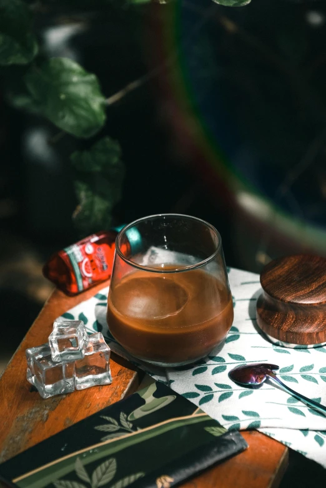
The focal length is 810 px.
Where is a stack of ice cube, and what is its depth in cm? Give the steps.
Pixel: (69, 360)
Endpoints: (27, 375), (108, 346)
Apparent size = √((108 − 27)² + (375 − 346)²) = 86 px
True size ≈ 6.0 cm
Depth = focal length × true size / apparent size = 810 × 6.0 / 86 = 56.5 cm
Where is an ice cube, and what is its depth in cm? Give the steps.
Pixel: (93, 364)
Endpoints: (87, 387), (101, 334)
Apparent size = √((101 − 87)² + (387 − 334)²) = 55 px
True size ≈ 3.9 cm
Depth = focal length × true size / apparent size = 810 × 3.9 / 55 = 57.4 cm
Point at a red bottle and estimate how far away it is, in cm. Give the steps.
Pixel: (82, 263)
Endpoints: (53, 282), (117, 233)
Apparent size = √((117 − 53)² + (282 − 233)²) = 81 px
True size ≈ 6.8 cm
Depth = focal length × true size / apparent size = 810 × 6.8 / 81 = 68.0 cm
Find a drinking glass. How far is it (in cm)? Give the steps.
Pixel: (168, 289)
Endpoints: (168, 213), (170, 366)
Apparent size = √((170 − 168)² + (366 − 213)²) = 153 px
True size ≈ 10.6 cm
Depth = focal length × true size / apparent size = 810 × 10.6 / 153 = 56.1 cm
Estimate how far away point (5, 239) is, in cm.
92.0
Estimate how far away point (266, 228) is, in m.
0.90
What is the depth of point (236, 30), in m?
0.77
